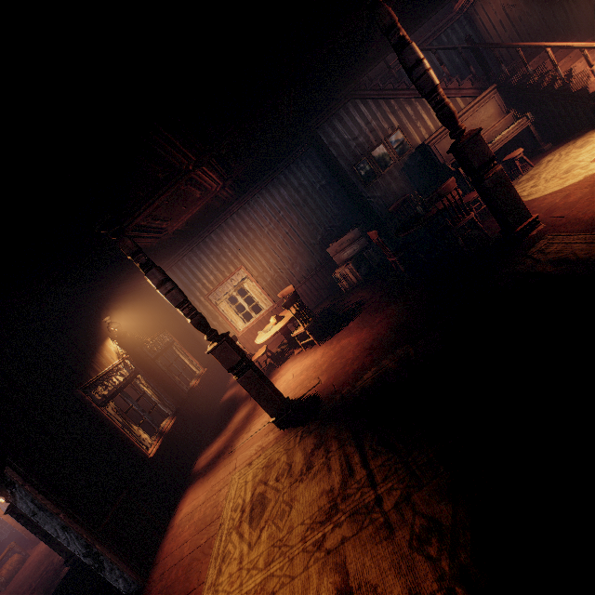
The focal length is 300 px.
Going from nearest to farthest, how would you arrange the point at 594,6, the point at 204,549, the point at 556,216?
the point at 204,549 < the point at 556,216 < the point at 594,6

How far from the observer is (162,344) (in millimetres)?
7602

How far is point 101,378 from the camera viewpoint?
17.5 feet

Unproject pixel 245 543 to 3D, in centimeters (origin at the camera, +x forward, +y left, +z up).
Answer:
(308, 53, -255)

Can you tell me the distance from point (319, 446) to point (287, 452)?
0.59 meters

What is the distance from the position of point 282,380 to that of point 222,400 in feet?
8.73

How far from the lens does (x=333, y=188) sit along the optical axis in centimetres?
884

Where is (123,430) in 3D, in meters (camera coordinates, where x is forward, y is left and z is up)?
(4.94, 2.89, -2.21)

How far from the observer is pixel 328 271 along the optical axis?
9.25 metres

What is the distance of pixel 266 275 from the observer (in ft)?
30.3

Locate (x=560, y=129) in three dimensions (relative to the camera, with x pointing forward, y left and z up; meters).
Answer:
(6.71, -5.92, 3.78)

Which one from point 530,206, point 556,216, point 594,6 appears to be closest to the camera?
point 556,216

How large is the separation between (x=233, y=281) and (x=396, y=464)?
7.41 meters

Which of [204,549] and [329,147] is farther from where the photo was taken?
[329,147]

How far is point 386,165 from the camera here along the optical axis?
753 cm

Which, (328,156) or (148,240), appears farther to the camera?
(328,156)

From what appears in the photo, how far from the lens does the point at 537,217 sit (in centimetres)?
414

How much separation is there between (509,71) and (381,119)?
121 inches

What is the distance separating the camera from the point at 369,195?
25.2ft

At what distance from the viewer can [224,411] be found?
7105 millimetres

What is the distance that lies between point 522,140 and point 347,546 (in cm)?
879

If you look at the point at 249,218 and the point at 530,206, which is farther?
the point at 249,218

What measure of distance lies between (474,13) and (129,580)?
44.8 feet
